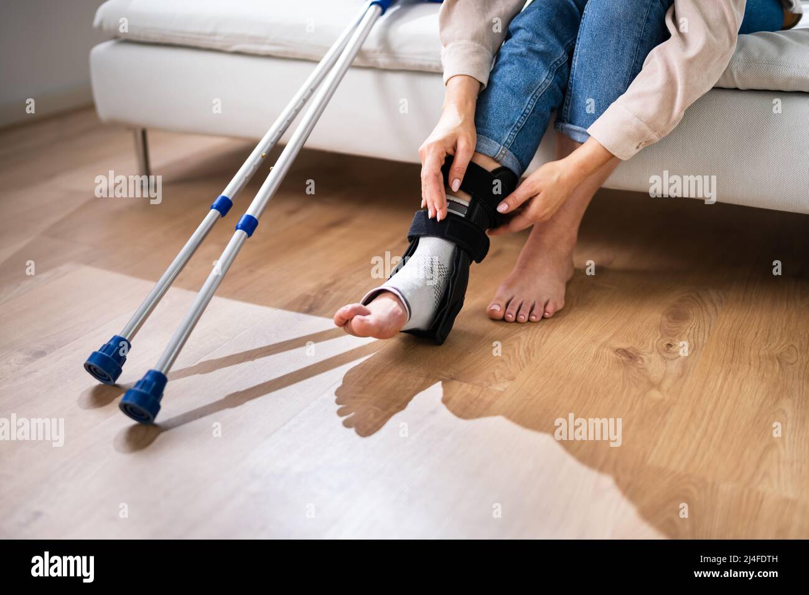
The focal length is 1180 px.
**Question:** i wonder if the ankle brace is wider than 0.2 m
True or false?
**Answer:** False.

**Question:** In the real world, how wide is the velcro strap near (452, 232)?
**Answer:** 0.04 m.

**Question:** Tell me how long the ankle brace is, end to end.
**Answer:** 0.30 m.

